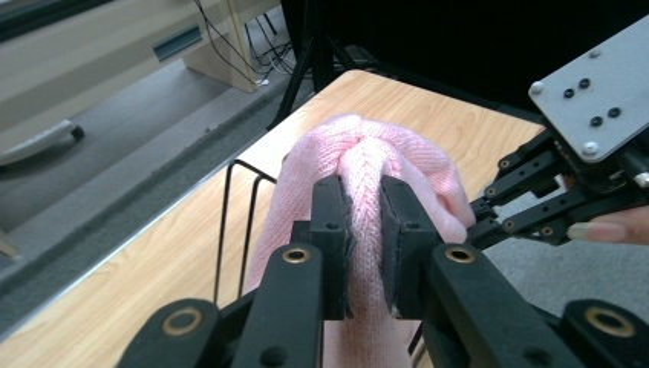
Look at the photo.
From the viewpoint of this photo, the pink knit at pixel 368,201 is 9.7 centimeters away.
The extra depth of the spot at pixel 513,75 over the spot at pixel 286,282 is 114.9 centimeters.
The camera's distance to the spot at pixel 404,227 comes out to 7.7 centimeters.
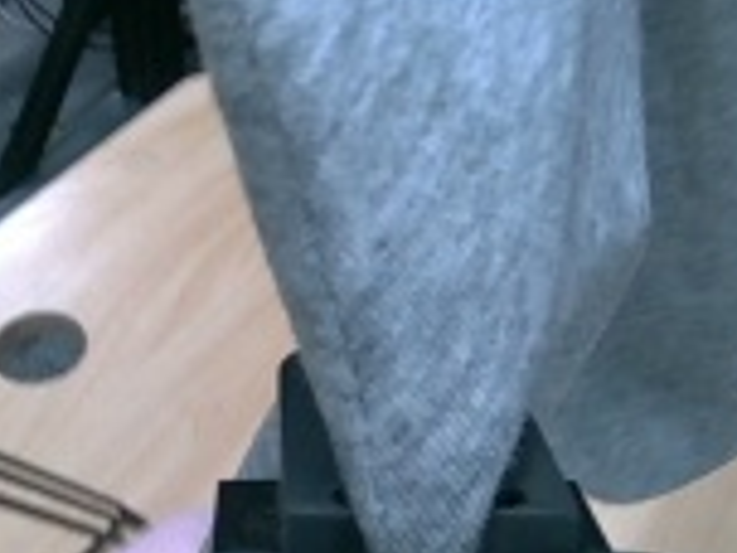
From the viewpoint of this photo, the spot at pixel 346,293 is 8.0 centimeters away.
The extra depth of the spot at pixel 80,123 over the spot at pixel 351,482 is 156.0 centimeters.
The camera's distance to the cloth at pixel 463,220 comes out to 8.0 centimeters.
